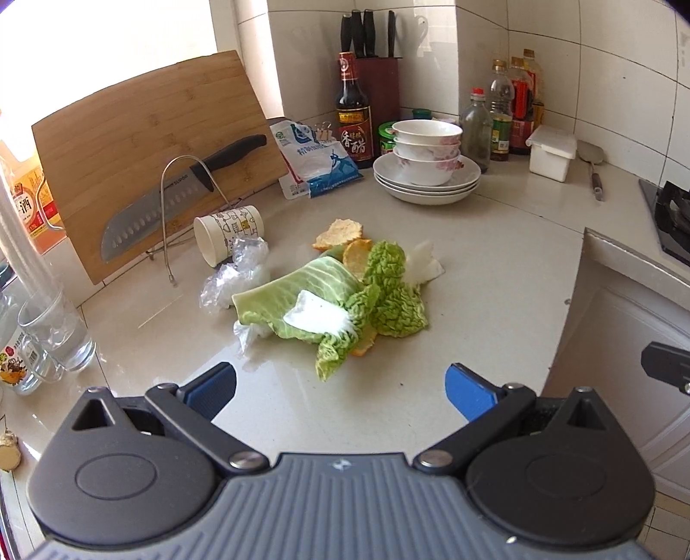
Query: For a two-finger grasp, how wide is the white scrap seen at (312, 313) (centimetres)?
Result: 3.0 cm
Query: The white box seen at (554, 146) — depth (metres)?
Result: 0.511 m
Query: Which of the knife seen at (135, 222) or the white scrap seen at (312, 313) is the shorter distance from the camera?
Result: The white scrap
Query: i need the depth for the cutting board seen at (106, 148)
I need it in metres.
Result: 0.310 m
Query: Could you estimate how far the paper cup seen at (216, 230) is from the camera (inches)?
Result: 14.9 in
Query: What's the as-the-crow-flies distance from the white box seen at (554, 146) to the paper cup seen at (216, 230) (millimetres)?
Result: 654 mm
